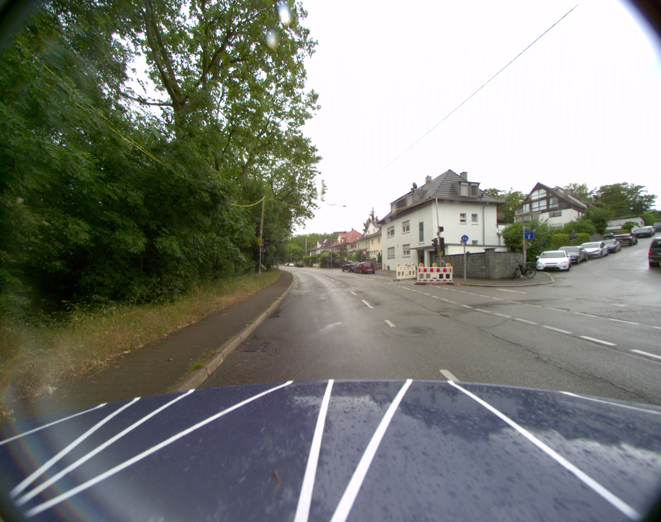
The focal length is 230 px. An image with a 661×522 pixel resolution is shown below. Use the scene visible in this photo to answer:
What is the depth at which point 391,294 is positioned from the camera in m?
11.3

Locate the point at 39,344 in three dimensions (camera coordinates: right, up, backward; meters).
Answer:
(-4.53, -1.25, -3.60)

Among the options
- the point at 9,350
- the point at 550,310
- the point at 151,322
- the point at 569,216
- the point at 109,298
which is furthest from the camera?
the point at 569,216

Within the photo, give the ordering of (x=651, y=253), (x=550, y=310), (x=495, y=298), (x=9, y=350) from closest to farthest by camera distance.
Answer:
(x=9, y=350), (x=550, y=310), (x=495, y=298), (x=651, y=253)

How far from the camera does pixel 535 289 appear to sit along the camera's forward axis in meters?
11.2

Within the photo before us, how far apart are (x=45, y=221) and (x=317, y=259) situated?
2701 inches

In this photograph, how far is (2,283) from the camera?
11.3 ft

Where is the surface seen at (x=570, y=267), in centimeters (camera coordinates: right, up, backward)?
(1927, -31, -1871)

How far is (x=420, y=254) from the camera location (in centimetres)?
2635

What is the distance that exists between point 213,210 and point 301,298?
6.05 metres

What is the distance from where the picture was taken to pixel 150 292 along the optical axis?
6679 mm

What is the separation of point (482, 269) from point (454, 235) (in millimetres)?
10483

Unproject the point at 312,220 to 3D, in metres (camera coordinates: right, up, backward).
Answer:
(-2.35, 5.14, -27.86)

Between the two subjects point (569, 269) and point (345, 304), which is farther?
point (569, 269)

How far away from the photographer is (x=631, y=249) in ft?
88.9

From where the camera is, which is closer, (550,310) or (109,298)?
(109,298)

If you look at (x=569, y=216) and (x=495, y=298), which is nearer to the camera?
(x=495, y=298)

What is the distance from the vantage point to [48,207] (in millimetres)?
4533

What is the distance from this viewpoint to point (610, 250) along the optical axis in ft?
84.5

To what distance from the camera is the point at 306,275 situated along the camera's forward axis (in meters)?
28.4

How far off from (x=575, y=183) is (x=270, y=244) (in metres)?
108

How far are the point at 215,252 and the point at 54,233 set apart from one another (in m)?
7.14

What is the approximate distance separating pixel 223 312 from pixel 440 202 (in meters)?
23.5
